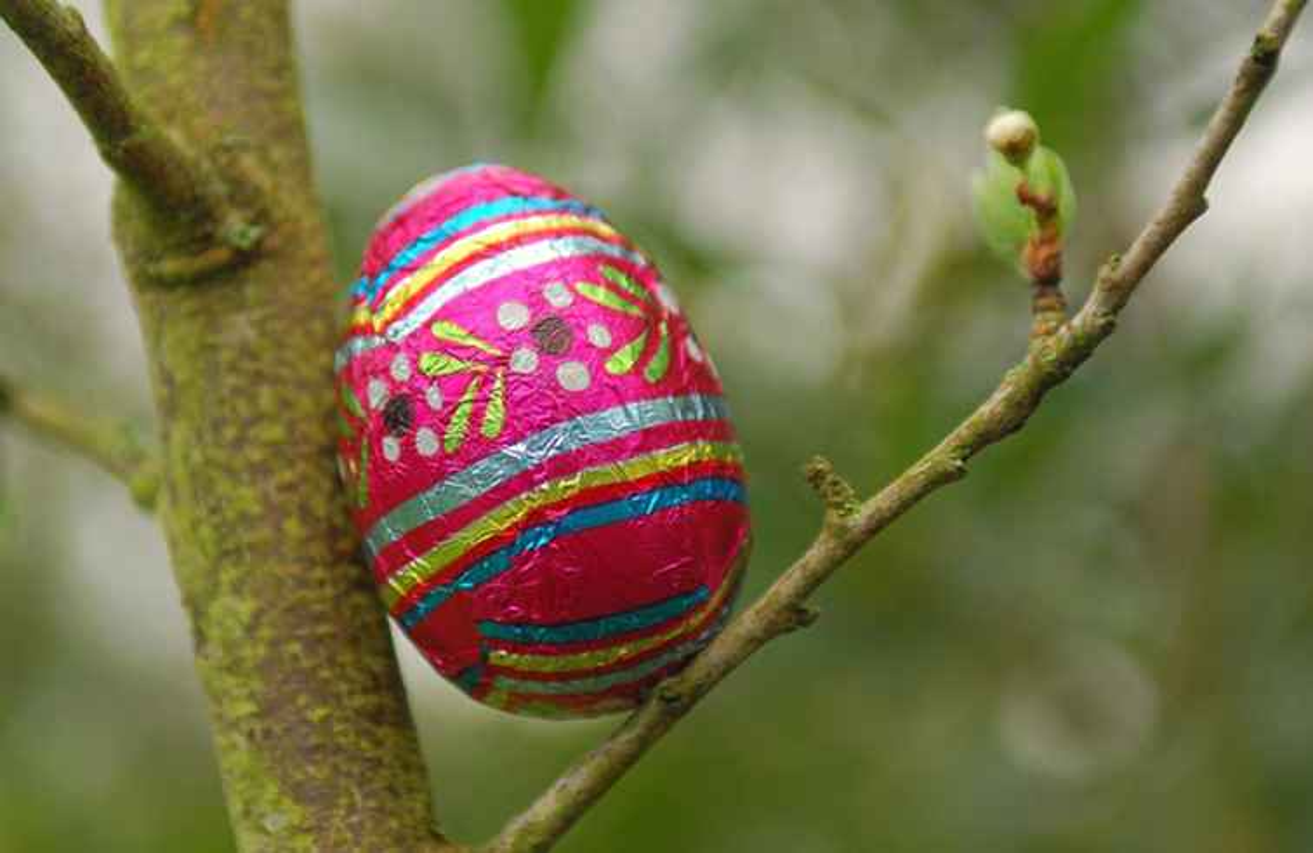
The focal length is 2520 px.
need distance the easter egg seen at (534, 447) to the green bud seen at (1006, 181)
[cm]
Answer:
3.8 centimetres
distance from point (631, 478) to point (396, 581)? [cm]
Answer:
2.0 centimetres
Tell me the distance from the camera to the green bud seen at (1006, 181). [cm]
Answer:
17.6 centimetres
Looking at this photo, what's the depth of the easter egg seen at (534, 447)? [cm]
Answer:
18.1 centimetres
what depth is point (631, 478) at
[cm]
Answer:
18.2 centimetres
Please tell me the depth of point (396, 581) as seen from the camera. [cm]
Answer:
18.7 centimetres
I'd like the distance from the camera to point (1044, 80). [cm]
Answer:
23.1 centimetres
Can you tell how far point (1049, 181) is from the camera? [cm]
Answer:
17.6 centimetres
